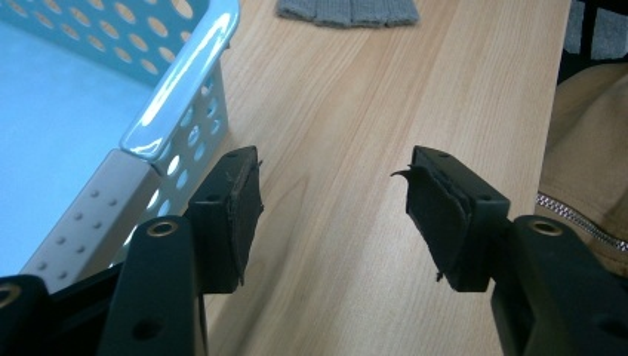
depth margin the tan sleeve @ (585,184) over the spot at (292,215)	0.040 m
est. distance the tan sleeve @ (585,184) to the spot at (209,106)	0.232 m
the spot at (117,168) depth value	0.079 m
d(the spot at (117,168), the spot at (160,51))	0.088 m
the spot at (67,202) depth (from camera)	0.153 m
